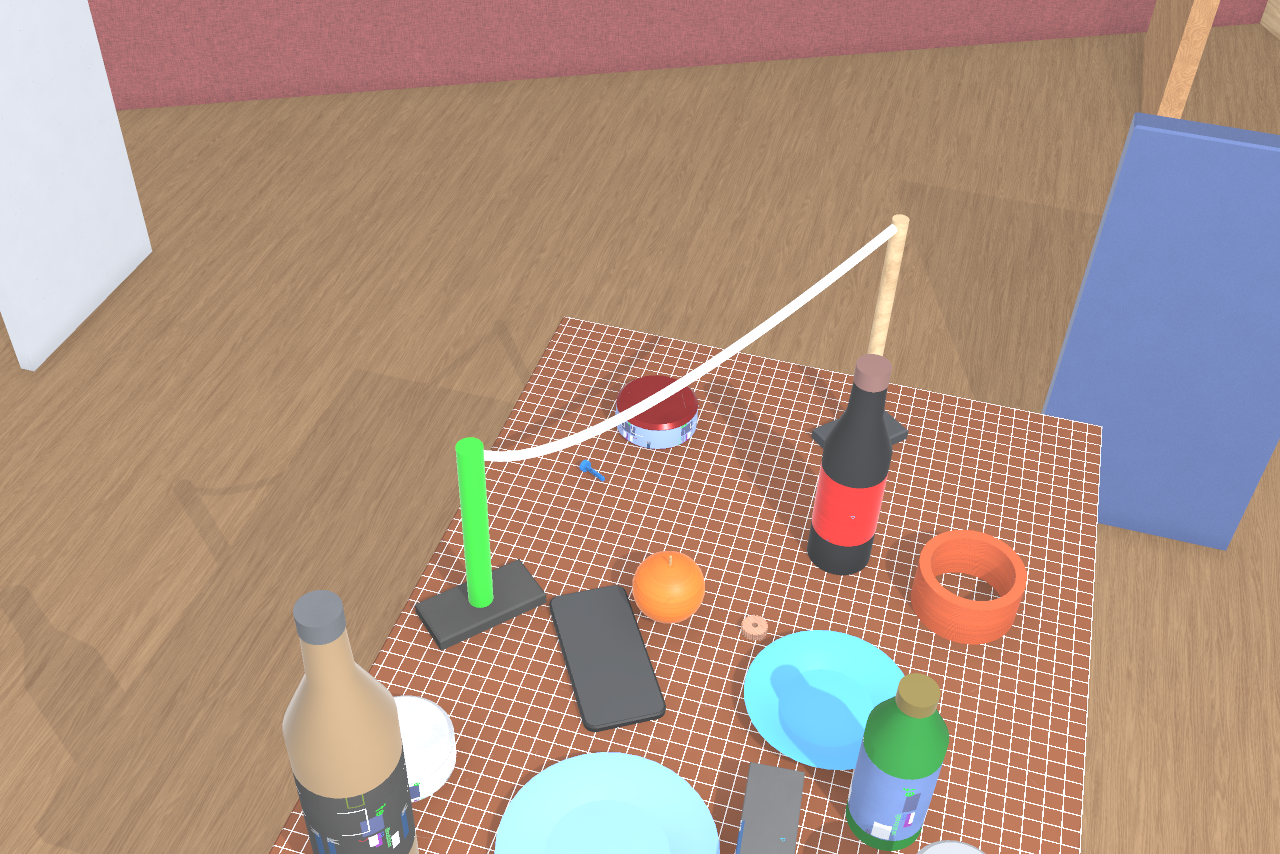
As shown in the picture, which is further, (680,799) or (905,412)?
(905,412)

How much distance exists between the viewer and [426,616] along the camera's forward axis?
119.1cm

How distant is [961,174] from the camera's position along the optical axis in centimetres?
350.0

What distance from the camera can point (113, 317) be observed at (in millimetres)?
2953

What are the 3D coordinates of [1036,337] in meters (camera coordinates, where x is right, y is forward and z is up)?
(0.884, 3.000, 0.200)

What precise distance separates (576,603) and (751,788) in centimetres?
25.5

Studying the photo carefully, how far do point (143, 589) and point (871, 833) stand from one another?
171.1cm

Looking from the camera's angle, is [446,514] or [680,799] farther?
[446,514]

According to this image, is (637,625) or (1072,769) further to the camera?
(637,625)

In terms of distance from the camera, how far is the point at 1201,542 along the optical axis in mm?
2533

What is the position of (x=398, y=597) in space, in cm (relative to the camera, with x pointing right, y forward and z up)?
(-42.9, 239.0, -30.3)

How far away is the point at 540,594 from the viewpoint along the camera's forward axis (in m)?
1.214

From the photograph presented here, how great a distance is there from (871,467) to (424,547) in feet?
4.767

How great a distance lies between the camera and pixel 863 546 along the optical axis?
124.1 cm

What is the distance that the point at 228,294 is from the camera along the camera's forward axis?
3.027m

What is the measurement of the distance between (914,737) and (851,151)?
110.01 inches

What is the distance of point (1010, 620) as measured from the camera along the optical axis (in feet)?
3.951
